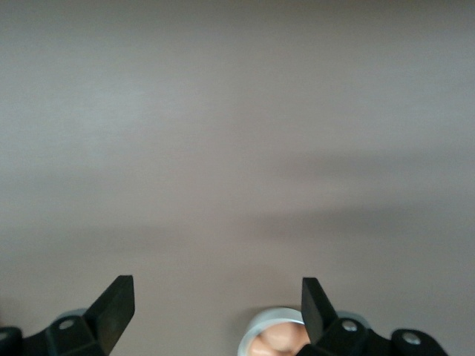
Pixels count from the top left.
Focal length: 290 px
Could you work out the full three-part move from my fingertips to the egg near column 280, row 337? (in millimeters) Format: JSON Use signs: + is right and up and forward. Answer: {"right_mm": 65, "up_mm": -163, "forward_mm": 180}
